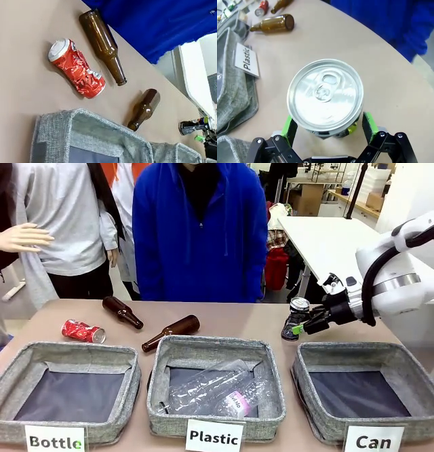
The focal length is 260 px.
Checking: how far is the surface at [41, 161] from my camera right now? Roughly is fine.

356 mm

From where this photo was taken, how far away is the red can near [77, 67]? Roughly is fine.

479 mm

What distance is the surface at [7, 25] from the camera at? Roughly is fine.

412 mm

